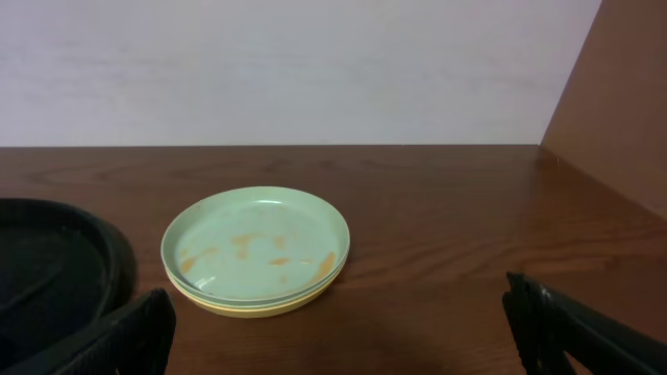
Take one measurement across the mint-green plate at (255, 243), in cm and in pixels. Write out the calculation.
True span ~ 18.1 cm
Edge pixels: (162, 246), (348, 246)
Span in the image = 348 - 162 = 186 px
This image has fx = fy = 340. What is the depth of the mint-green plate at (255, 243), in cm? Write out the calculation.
Distance from the camera = focal length * true span / span in the image = 340 * 18.1 / 186 = 33.1 cm
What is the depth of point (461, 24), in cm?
55.4
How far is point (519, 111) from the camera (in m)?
0.65
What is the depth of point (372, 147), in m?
0.63
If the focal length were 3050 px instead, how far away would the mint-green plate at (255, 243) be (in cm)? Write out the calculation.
Distance from the camera = focal length * true span / span in the image = 3050 * 18.1 / 186 = 296.8 cm
